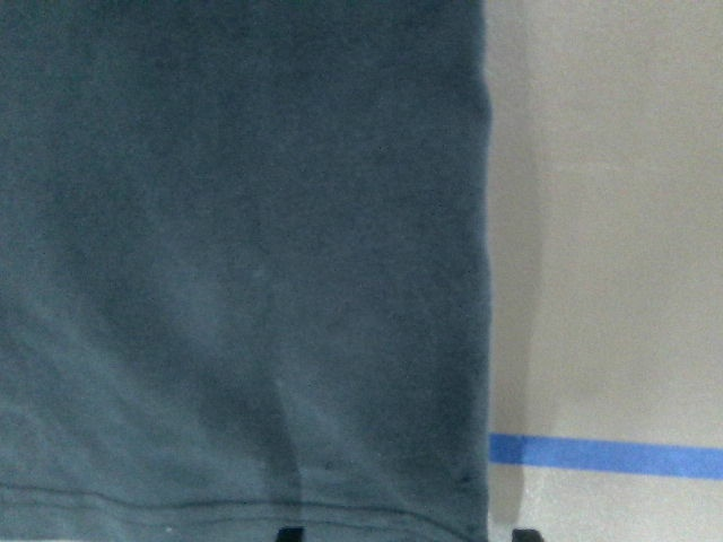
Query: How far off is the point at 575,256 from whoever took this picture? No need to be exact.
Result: 13 centimeters.
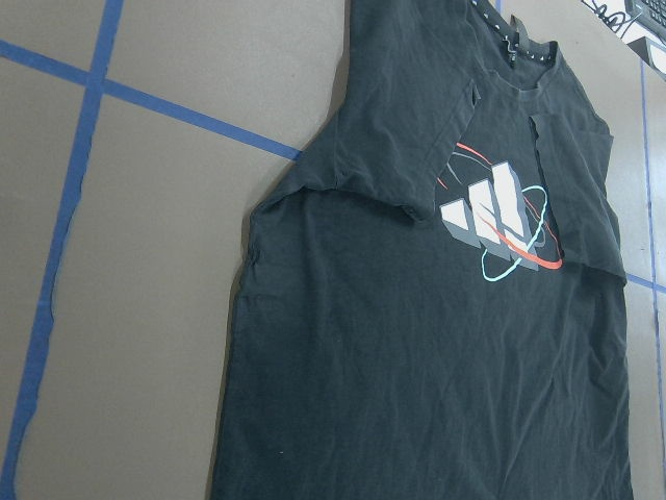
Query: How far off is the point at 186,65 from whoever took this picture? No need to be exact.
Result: 34 centimeters.
